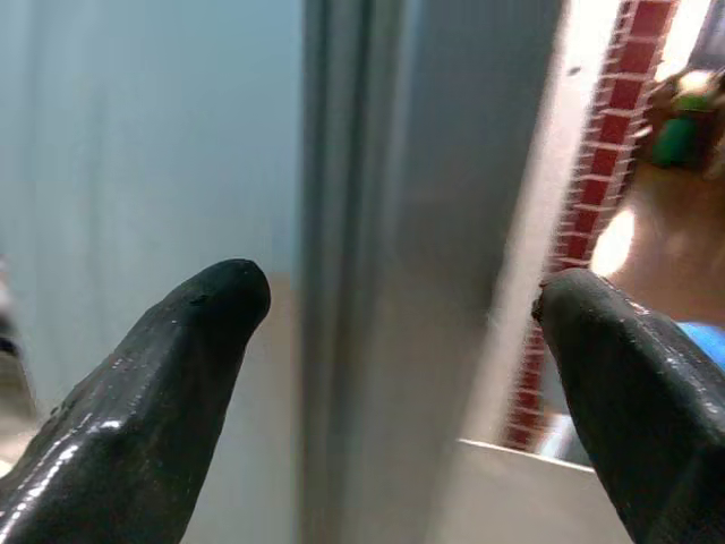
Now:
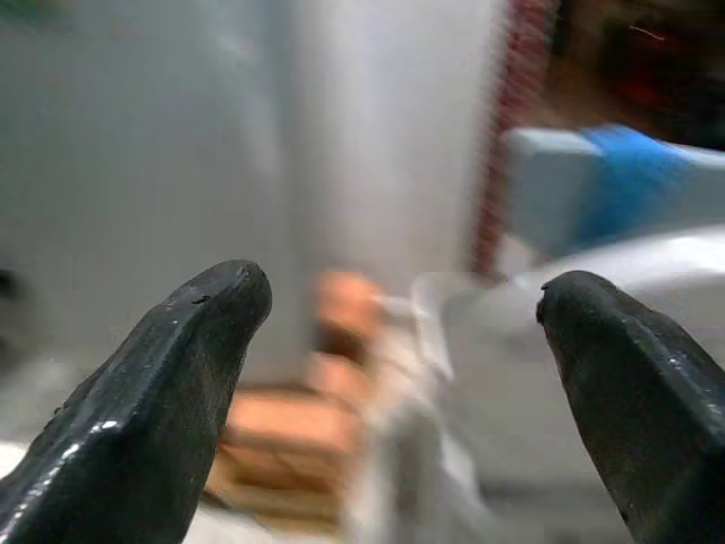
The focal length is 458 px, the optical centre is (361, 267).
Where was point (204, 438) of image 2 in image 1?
on the gripper
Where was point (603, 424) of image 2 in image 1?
on the gripper
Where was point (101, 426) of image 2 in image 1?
on the gripper
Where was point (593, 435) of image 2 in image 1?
on the gripper
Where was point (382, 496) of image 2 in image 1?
out of view
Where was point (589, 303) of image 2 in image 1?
on the gripper
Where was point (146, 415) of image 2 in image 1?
on the gripper
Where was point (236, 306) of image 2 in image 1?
on the gripper
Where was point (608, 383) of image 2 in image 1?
on the gripper
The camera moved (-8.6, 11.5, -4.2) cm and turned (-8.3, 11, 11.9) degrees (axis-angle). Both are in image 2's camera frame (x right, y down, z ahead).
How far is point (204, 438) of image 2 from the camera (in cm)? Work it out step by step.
In image 1: it moves with the camera, so can't triangulate
Depth ≈ 7.5 cm
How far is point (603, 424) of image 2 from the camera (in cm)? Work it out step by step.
In image 1: it moves with the camera, so can't triangulate
Depth ≈ 8.0 cm
